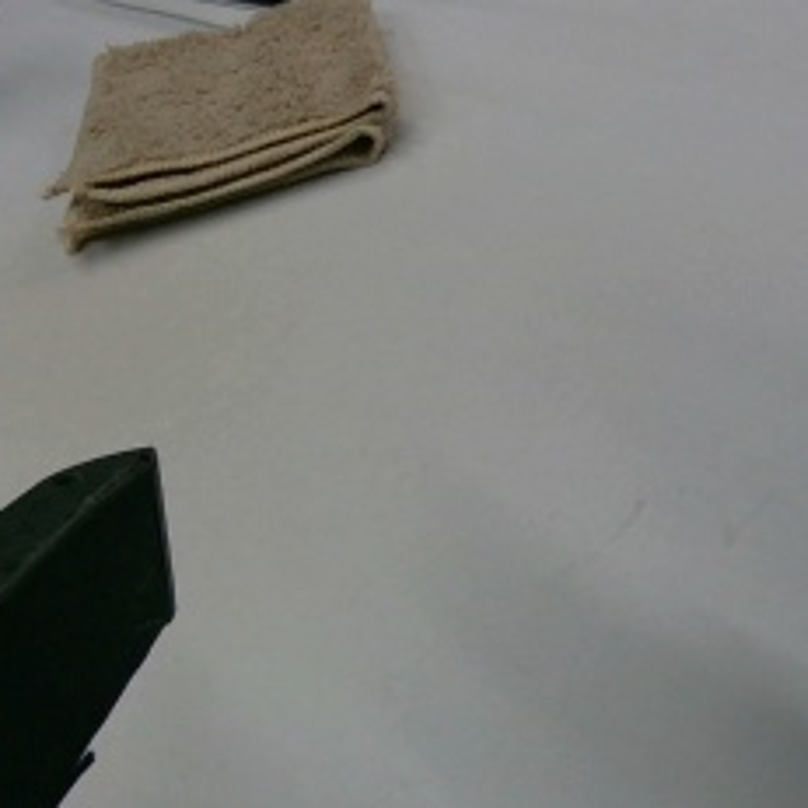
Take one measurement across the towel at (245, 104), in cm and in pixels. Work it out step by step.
Physical size ~ 12.7 cm
Endpoints: (75, 155), (388, 63)
Size in pixels = sqrt((388 - 75)**2 + (155 - 63)**2) = 326 px
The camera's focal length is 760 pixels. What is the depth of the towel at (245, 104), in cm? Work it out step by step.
Distance from the camera = focal length * physical size / size in pixels = 760 * 12.7 / 326 = 29.6 cm
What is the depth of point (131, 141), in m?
0.29
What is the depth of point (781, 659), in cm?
13.2
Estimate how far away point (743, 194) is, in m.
0.21
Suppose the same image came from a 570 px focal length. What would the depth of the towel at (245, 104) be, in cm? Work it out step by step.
Distance from the camera = focal length * physical size / size in pixels = 570 * 12.7 / 326 = 22.2 cm
